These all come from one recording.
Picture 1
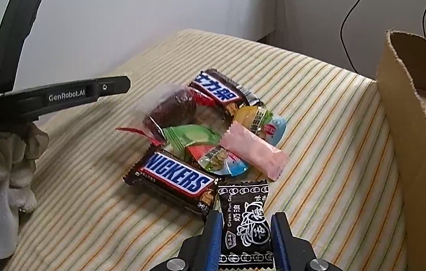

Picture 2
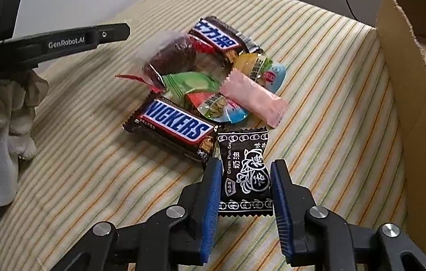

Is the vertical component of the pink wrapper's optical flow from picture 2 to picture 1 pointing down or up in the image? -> Down.
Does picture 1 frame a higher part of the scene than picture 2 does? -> Yes.
